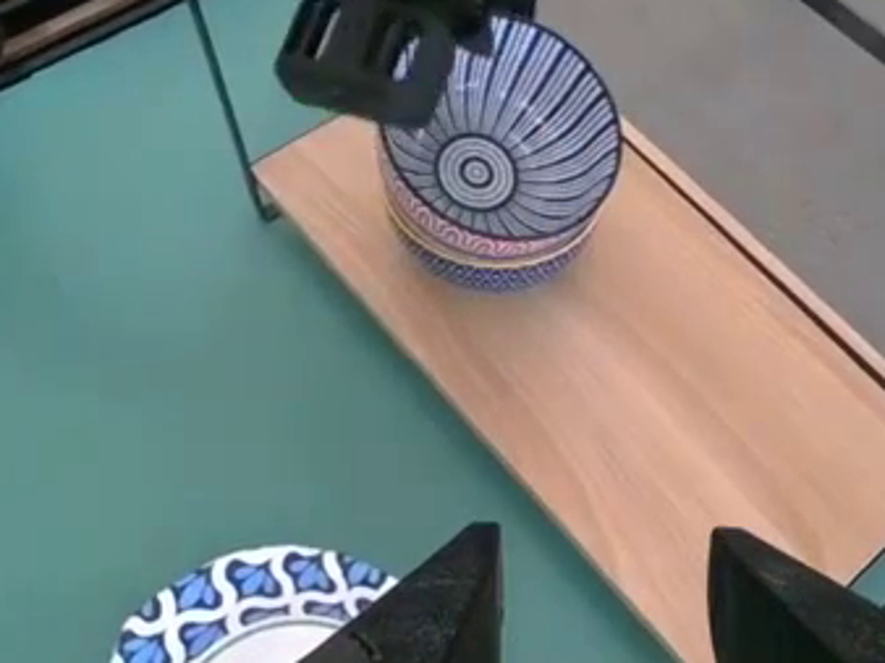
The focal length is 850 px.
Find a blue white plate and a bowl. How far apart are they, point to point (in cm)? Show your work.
Blue white plate: at (231, 625), depth ≈ 42.3 cm
Bowl: at (504, 171), depth ≈ 44.6 cm
Difference in the image plane ≈ 26.9 cm
Depth difference = 44.6 - 42.3 = 2.3 cm
Distance = sqrt(difference in the image plane^2 + depth difference^2) = sqrt(26.9^2 + 2.3^2) = 27.0 cm
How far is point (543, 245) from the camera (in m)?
0.410
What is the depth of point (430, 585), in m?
0.085
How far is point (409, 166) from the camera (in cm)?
43.7
